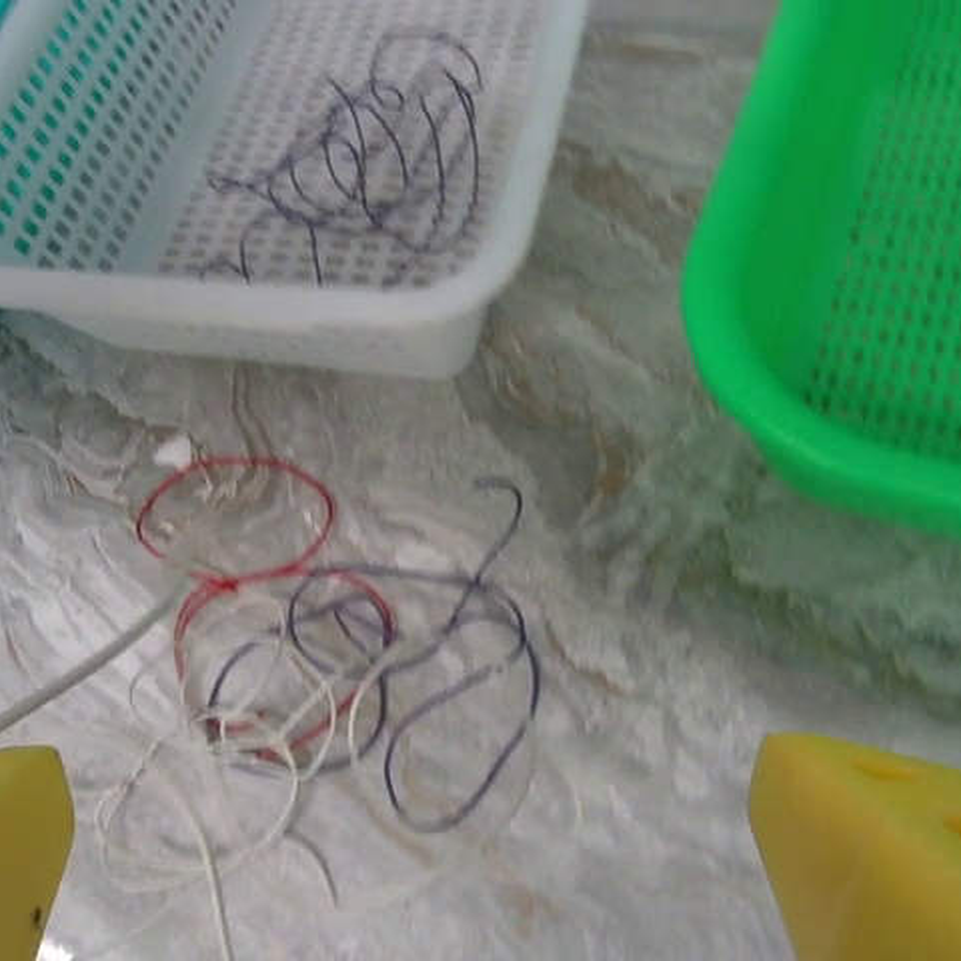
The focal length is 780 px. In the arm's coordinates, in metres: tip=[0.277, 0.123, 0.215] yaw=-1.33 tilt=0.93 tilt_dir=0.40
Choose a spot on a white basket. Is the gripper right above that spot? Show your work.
White basket: at (201, 301)
Going straight down, the gripper lands at: (535, 842)
Error right in the picture ≈ -0.087 m
Error up in the picture ≈ 0.162 m
Picture right, in the arm's axes = (cos(yaw), sin(yaw)) = (cos(-1.33), sin(-1.33)) = (0.238, -0.971)
Picture up, in the arm's axes = (-sin(yaw), cos(yaw)) = (0.971, 0.238)
Move = error right * picture right + error up * picture up = -0.087 * (0.238, -0.971) + 0.162 * (0.971, 0.238) = (0.137, 0.123) m
New position = tip + move = (0.277, 0.123) + (0.137, 0.123) = (0.414, 0.246) m
Distance to move = sqrt(0.137^2 + 0.123^2) = 0.184 m
Lined up (within 0.02 m)? 0.184 >= 0.02, so no
